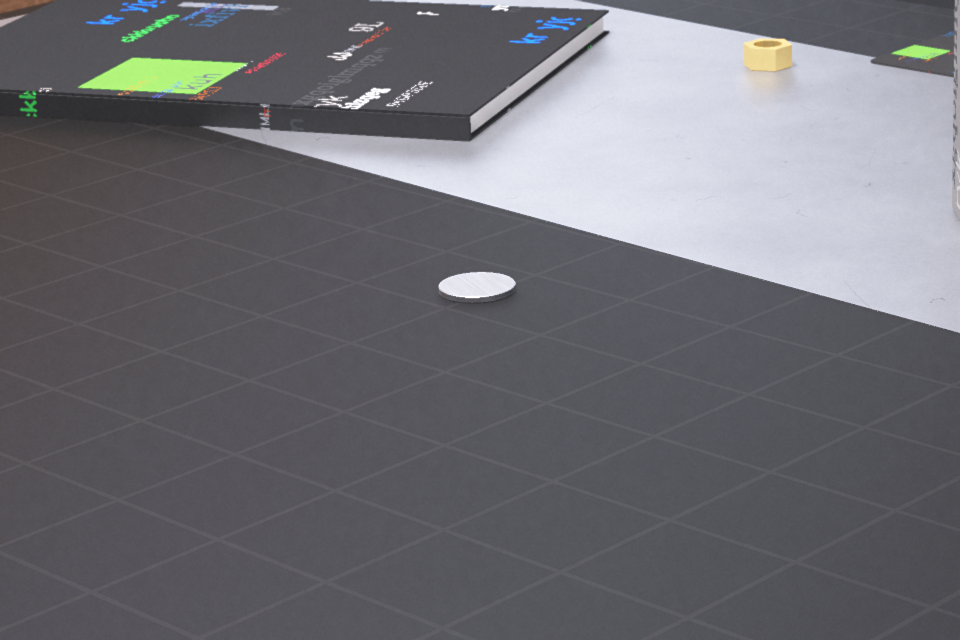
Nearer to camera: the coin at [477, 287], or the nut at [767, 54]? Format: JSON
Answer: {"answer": "coin"}
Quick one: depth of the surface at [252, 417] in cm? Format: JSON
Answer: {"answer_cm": 72.1}
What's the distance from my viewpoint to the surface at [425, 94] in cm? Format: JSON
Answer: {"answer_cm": 98.7}
